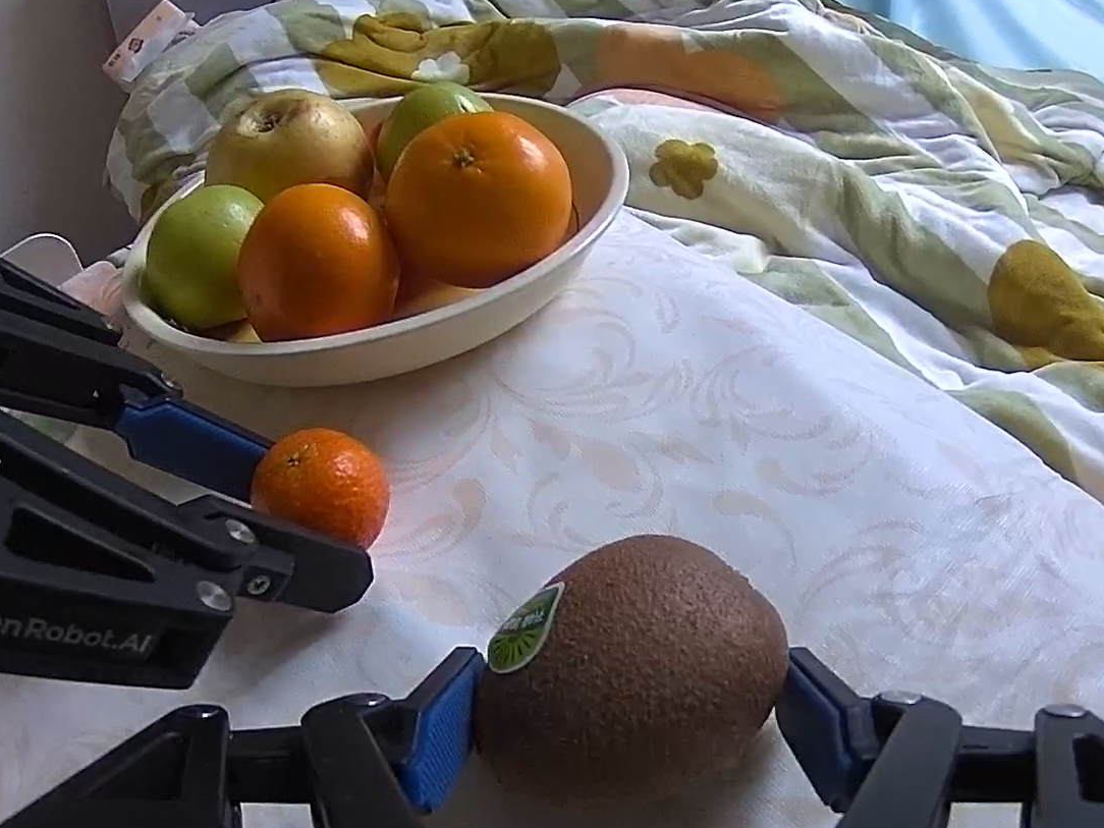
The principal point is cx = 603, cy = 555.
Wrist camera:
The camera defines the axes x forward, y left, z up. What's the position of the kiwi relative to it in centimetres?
(11.4, -0.4, -3.0)
